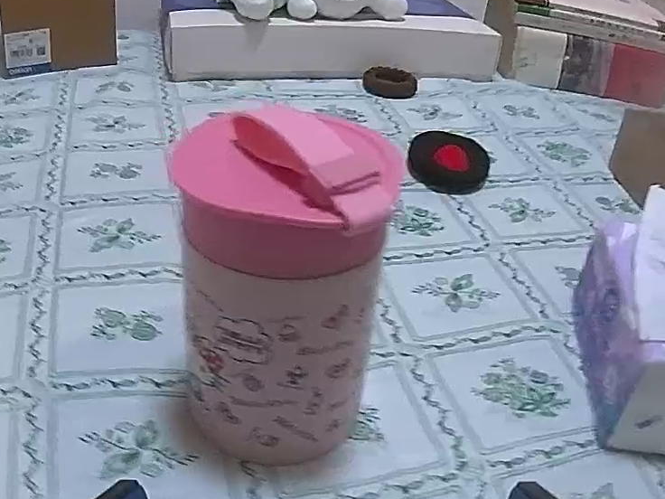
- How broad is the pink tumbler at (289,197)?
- approx. 0.076 metres
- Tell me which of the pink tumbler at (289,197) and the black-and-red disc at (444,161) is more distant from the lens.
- the black-and-red disc
